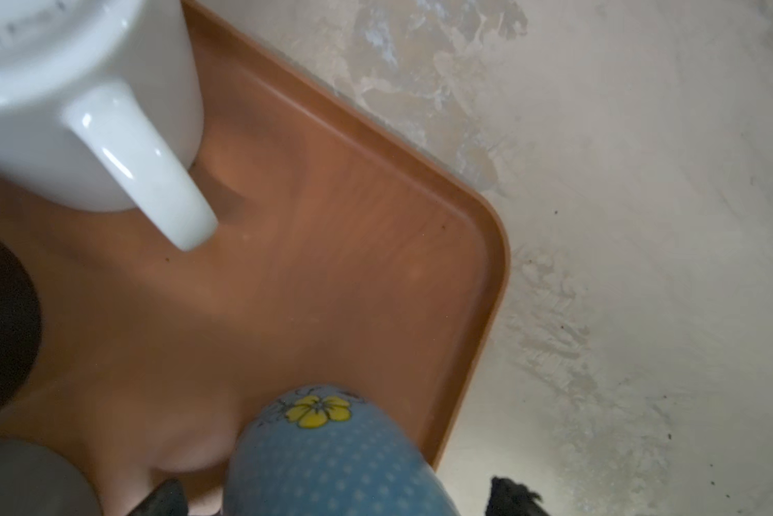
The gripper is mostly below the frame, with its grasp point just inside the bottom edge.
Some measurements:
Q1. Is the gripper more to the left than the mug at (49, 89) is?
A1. No.

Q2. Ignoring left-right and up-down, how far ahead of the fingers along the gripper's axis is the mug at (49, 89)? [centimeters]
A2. 2.3 centimeters from the fingertips.

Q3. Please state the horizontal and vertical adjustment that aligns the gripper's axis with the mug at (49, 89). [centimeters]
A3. Shift 5.9 centimeters to the left and 9.3 centimeters up.

